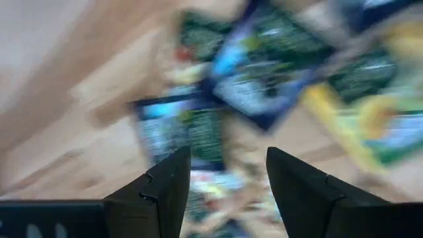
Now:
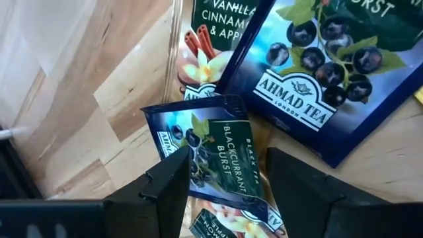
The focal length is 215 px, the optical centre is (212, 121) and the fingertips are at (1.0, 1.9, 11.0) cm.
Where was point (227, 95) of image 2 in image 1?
[206, 91]
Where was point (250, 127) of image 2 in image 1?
[218, 115]
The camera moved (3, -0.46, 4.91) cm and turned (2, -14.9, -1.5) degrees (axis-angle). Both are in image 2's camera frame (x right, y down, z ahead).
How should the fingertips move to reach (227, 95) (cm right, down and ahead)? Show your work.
Match in image 1: (206, 91)
Lens distortion: small
With the camera's turn undone = (206, 91) rotated by (-2, 14.9, 1.5) degrees = (263, 99)
Parallax in x = 263 - 227 = 36 px
Pixels from centre = 263 - 212 = 51 px
Depth = (focal length · move right - pixels from centre · move ahead) / parallax = (215 · 3 - 51 · 4.91) / 36 = (645 - 250.41) / 36 = 394.59 / 36 = 11.0 cm
Right of the camera = (x - centre x) · depth / focal length = (227 - 212) · 11.0 / 215 = 0.8 cm
Down from the camera = (y - centre y) · depth / focal length = (95 - 121) · 11.0 / 215 = -1.3 cm
From the fingertips = (right, down, depth) - fingertips = (0.8, -1.3, 11.0) - (1.0, 1.9, 11.0) = (-0.2, -3.2, 0.0) cm
Between the fingers? no
